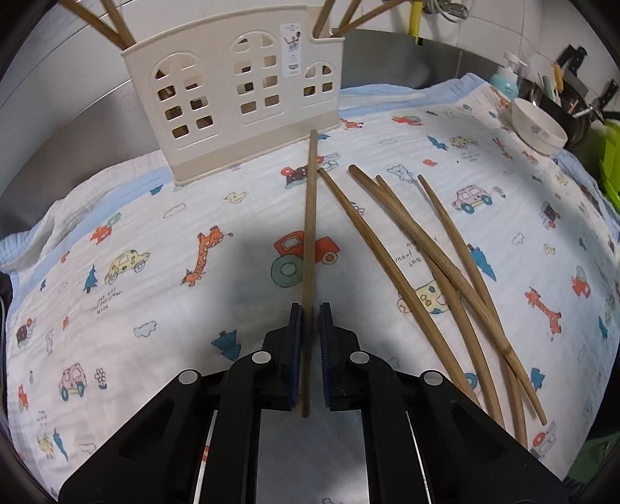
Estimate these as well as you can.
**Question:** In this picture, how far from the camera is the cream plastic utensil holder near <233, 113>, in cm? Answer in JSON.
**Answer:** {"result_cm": 17.0}

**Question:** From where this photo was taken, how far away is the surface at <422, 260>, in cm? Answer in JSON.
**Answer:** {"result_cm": 14.2}

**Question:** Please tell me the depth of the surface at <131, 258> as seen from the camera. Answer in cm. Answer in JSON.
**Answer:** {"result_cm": 15.2}

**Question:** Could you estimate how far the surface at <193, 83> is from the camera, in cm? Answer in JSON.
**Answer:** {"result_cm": 13.2}

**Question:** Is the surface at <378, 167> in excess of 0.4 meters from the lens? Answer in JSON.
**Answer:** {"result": false}

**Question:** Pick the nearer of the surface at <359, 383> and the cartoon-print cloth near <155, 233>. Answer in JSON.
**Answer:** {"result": "surface at <359, 383>"}

